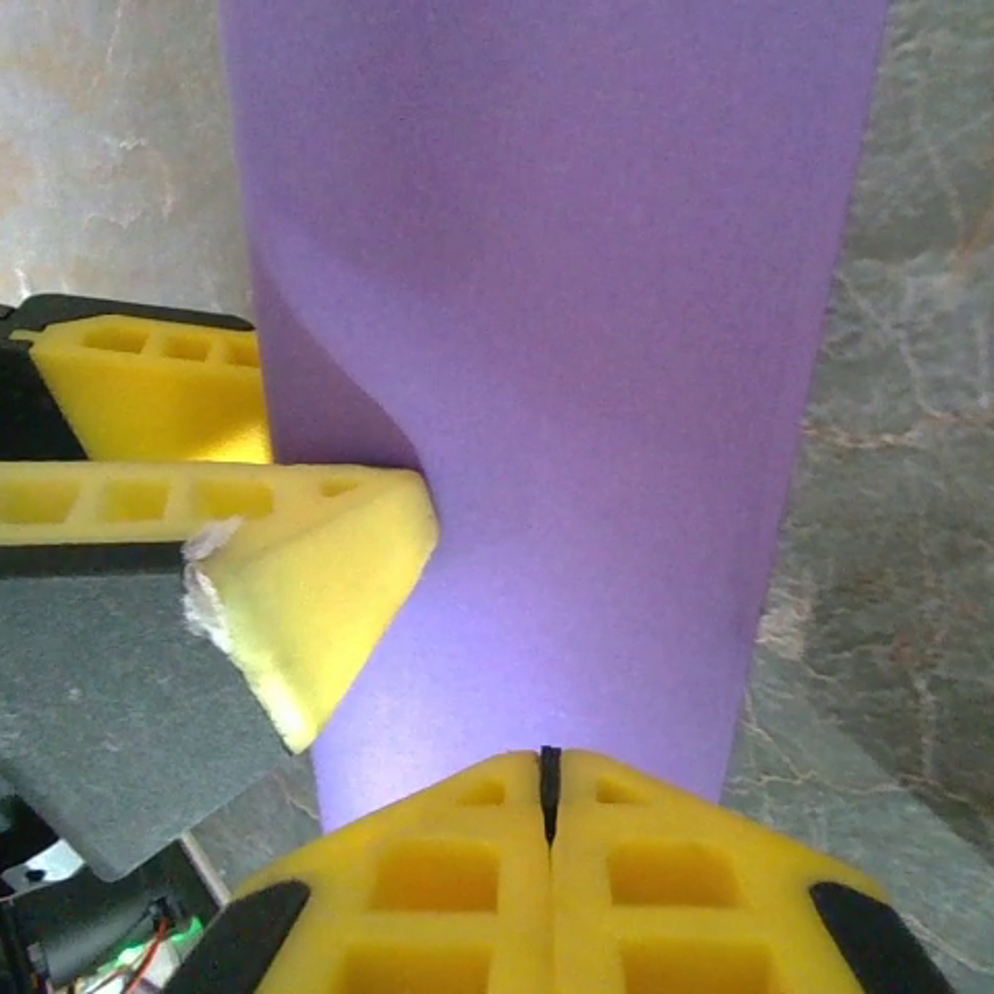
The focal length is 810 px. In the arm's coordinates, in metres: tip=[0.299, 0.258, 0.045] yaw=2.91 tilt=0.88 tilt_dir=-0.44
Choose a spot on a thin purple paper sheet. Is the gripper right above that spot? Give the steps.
Thin purple paper sheet: at (545, 226)
Going straight down, the gripper lands at: (712, 710)
Offset right in the image ≈ -0.024 m
Offset up in the image ≈ 0.063 m
Image right, in the arm's axes = (cos(yaw), sin(yaw)) = (cos(2.91), sin(2.91)) = (-0.973, 0.230)
Image up, in the arm's axes = (-sin(yaw), cos(yaw)) = (-0.230, -0.973)
Move = offset right × image right + offset up × image up = -0.024 × (-0.973, 0.230) + 0.063 × (-0.230, -0.973) = (0.009, -0.067) m
New position = tip + move = (0.299, 0.258) + (0.009, -0.067) = (0.308, 0.191) m
Distance to move = √(0.009² + (-0.067)²) = 0.068 m
Lined up (within 0.02 m)? 0.068 ≥ 0.02, so no
